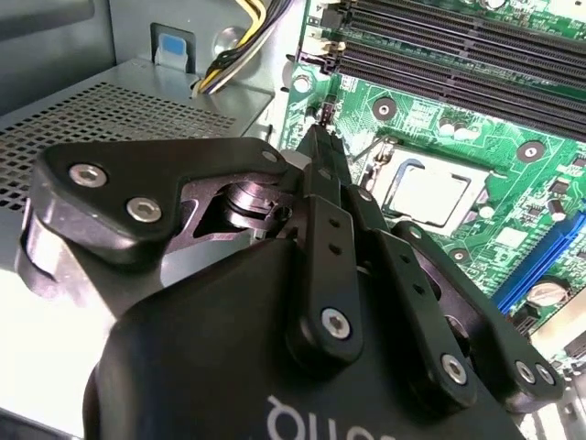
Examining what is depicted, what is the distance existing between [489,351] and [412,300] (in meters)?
0.031

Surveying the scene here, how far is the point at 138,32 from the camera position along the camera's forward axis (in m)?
0.199

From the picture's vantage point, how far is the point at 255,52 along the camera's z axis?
0.191 m

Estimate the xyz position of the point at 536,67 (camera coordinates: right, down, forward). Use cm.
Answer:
(10.4, -6.4, 15.3)

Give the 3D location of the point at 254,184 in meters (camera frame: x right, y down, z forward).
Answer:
(-0.012, -0.011, 0.116)

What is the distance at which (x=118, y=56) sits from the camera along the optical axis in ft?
0.690

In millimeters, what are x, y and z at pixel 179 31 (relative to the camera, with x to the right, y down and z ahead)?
(-60, -101, 194)

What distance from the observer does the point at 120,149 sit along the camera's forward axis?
0.279 feet

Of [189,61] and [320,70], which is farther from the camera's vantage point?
[189,61]

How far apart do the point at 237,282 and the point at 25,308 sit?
2.55 inches

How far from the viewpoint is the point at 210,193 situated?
0.341 feet

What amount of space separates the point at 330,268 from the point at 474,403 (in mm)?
39

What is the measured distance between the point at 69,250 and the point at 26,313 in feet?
0.148

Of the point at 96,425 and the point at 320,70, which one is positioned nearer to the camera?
the point at 96,425

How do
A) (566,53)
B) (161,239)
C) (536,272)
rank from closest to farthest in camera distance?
(161,239) < (566,53) < (536,272)

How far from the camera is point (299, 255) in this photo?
3.45 inches

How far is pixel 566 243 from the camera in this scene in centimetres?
19.0

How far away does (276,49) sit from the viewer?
0.617ft

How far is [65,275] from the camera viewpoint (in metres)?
0.073

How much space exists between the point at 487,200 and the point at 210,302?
0.596 ft

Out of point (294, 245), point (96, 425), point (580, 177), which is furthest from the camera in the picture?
point (580, 177)

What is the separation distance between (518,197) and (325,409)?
18.1cm

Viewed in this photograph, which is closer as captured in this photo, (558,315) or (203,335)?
(203,335)
